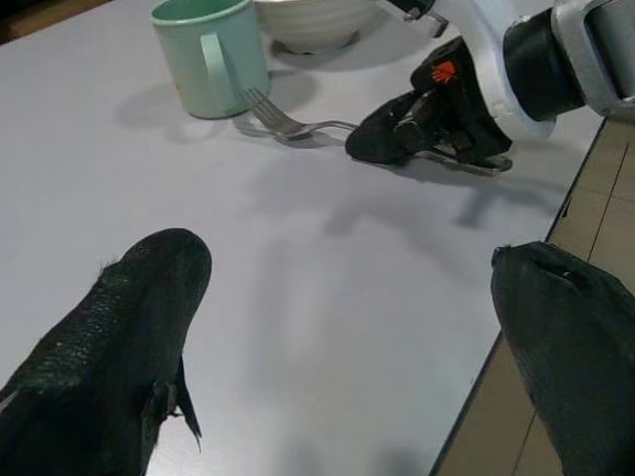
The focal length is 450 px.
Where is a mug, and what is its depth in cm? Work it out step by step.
Position in the image: (211, 51)
Edge pixels: (168, 65), (260, 39)
Size in pixels = √((260 - 168)² + (65 - 39)²) = 96 px
Actual size ≈ 7.3 cm
Distance from the camera = focal length × actual size / size in pixels = 450 × 7.3 / 96 = 34.2 cm
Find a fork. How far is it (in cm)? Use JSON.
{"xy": [286, 127], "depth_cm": 33.6}
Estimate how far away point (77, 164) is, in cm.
34.5
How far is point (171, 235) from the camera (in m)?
0.092
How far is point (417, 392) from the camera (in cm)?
18.4
